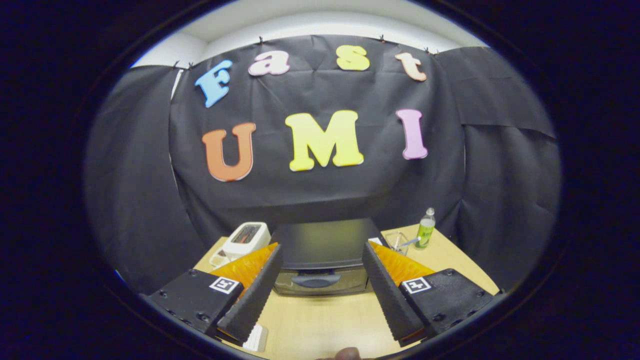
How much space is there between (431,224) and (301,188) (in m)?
0.569

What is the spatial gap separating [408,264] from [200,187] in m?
0.920

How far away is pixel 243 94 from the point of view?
0.640 meters

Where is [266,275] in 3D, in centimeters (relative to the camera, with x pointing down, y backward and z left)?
(7.7, -9.1, 4.2)

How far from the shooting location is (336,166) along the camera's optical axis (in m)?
0.735

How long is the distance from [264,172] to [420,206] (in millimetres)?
859

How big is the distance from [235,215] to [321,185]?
0.470m

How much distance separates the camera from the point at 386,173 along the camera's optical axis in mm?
743

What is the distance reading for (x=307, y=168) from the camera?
72.3cm

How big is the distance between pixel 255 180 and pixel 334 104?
571 millimetres

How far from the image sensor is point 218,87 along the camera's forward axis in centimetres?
60.2

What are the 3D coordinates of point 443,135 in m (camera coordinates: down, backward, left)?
(-0.324, -0.733, -0.718)

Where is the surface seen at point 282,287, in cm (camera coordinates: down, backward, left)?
(32.9, -33.3, 11.5)

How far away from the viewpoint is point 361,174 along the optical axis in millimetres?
742

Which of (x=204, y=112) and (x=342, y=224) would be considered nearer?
(x=342, y=224)

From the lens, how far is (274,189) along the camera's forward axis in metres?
0.714

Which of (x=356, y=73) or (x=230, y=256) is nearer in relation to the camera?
(x=230, y=256)

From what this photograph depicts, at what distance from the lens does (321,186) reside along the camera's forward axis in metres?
0.734

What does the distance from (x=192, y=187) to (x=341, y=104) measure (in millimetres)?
943

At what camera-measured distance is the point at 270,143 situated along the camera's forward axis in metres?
0.695
